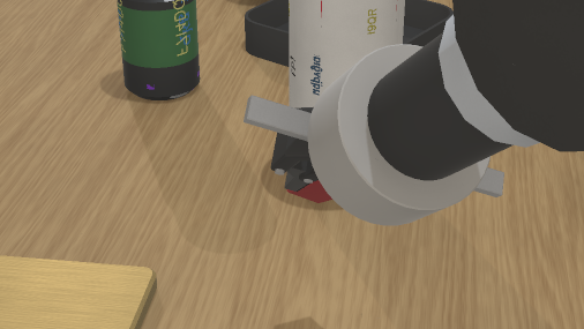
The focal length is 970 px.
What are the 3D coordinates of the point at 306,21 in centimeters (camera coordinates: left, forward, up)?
(-0.9, 61.2, 9.1)

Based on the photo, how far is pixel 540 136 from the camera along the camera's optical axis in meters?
0.28

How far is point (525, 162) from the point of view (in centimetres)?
70.7

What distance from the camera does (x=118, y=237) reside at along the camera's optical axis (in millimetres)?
623

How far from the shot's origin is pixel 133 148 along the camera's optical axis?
0.72 m

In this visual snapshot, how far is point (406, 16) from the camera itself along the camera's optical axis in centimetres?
92.5

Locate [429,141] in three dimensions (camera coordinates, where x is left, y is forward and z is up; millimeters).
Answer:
(-53, 369, 9)

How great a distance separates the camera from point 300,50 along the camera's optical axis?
24.65 inches

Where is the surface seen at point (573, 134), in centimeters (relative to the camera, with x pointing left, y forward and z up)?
(-7.9, 27.3, 0.8)

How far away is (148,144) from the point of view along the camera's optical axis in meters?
0.73

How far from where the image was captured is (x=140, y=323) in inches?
21.27

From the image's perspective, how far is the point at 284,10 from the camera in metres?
0.93
